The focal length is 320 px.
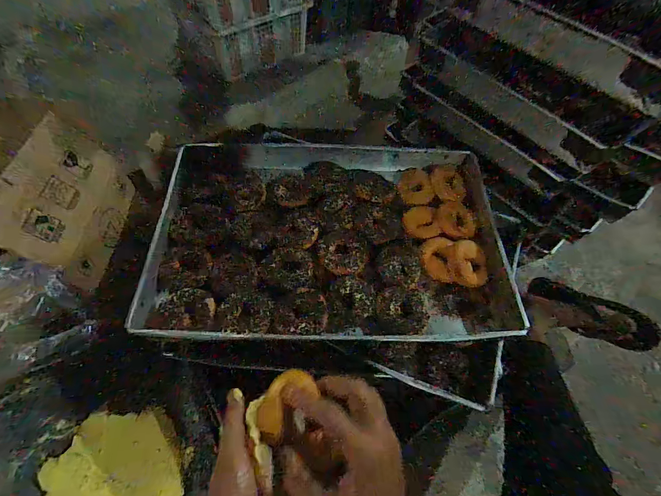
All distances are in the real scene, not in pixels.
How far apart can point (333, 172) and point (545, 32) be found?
42.4cm

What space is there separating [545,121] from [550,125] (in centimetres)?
1.2

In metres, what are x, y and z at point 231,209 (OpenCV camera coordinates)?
(-0.192, -0.074, 0.628)

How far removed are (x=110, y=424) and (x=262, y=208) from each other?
0.524 m

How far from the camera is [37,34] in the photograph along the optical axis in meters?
0.469

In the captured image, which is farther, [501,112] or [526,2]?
[501,112]

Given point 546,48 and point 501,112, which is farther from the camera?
point 501,112

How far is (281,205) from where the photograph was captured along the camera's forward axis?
648 mm

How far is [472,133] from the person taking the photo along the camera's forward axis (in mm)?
677

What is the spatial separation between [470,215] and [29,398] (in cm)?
76.2

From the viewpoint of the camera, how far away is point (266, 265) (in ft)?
1.912

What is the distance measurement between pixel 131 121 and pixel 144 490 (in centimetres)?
69.4

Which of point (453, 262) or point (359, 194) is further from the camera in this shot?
point (359, 194)

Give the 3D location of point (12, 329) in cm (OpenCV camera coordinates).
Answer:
(-41.8, 10.7, 42.6)

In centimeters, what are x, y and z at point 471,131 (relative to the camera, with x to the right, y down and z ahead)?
(29.5, -24.3, 67.7)

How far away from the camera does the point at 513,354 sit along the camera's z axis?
21.27 inches

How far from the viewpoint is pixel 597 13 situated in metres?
0.451

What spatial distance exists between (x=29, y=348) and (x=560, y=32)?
2.968 feet

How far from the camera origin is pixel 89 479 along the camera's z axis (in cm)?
59.8

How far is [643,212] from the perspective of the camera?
485mm

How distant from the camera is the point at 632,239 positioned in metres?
0.498
